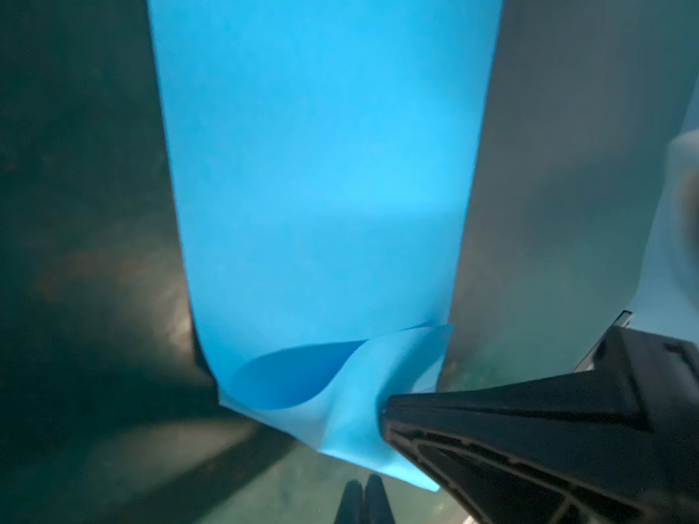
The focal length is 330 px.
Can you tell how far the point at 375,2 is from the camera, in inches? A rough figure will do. 3 inches
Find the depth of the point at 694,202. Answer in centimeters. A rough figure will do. 6 centimeters
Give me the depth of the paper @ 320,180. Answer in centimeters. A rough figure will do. 8 centimeters
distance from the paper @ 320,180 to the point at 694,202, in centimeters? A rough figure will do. 8 centimeters
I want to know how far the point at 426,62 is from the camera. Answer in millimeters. 96 millimeters
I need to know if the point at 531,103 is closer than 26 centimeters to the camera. yep
